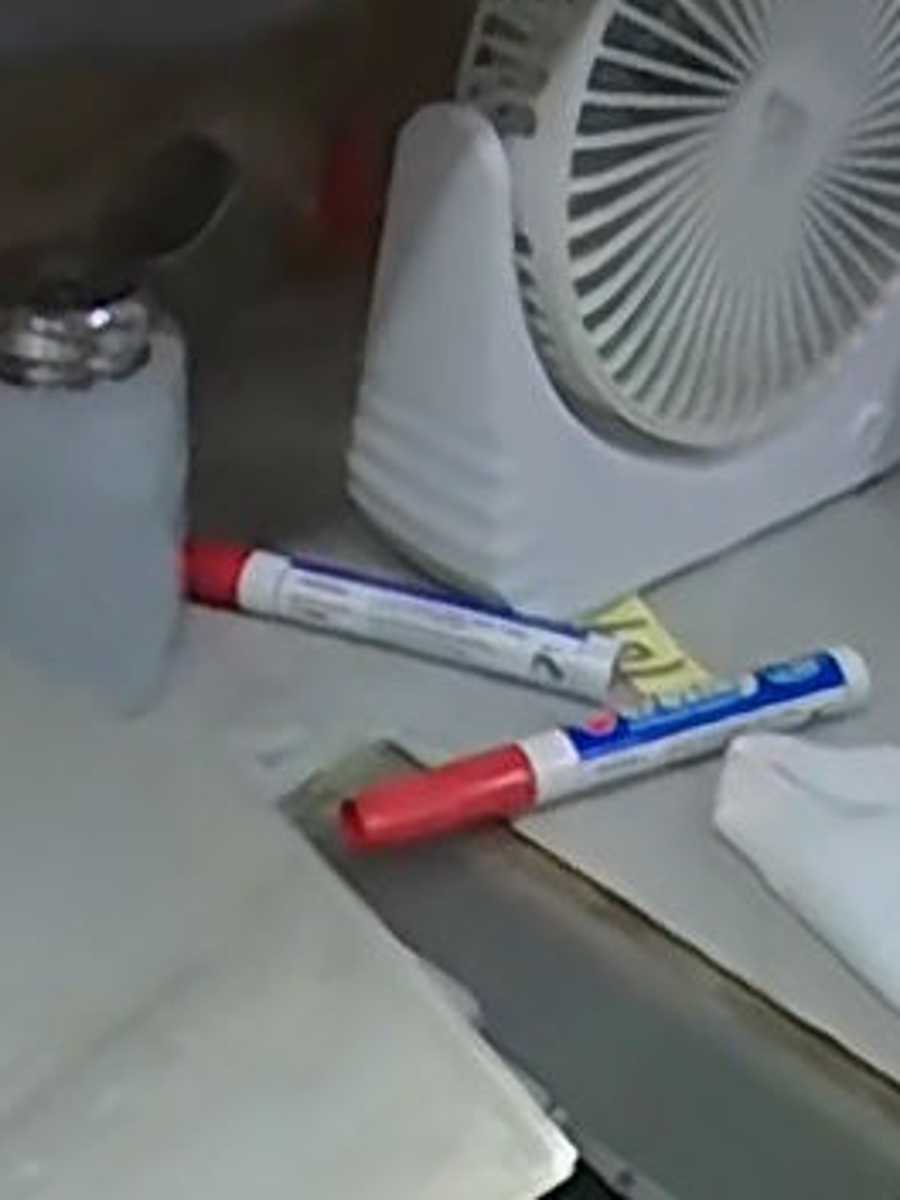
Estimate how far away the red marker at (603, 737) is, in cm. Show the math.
Opposite edges: (340, 830), (868, 670)
Real size across the line of sight ≈ 12.8 cm
Size in pixels = √((868 - 340)² + (830 - 670)²) = 552 px
Focal length ≈ 2080 px
Depth = focal length · real size / size in pixels = 2080 · 12.8 / 552 = 48.2 cm
